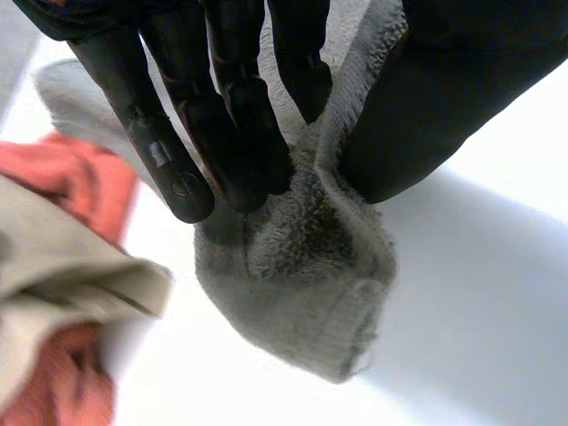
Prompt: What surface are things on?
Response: A smooth white surface.

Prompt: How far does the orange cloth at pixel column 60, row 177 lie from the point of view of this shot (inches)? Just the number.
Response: 11.9

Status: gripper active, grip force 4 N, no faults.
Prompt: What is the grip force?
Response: 4 N

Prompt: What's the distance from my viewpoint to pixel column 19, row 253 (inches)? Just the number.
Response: 8.3

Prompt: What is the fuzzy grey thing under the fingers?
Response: A grey cloth, like a towel.

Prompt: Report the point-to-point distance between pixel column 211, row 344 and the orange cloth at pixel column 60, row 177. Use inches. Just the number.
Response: 8.2

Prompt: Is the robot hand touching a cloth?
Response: Yes, its black fingers are on a cloth.

